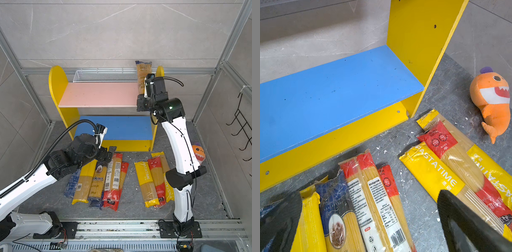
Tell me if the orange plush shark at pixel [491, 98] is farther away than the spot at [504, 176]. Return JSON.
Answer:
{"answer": true}
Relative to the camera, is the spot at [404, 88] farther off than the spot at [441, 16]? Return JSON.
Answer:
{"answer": true}
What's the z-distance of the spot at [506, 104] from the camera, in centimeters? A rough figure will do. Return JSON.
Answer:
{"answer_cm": 49}
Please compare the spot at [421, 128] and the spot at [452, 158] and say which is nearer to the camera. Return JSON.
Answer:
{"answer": "spot at [452, 158]"}
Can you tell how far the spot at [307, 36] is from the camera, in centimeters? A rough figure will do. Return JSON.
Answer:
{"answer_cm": 42}
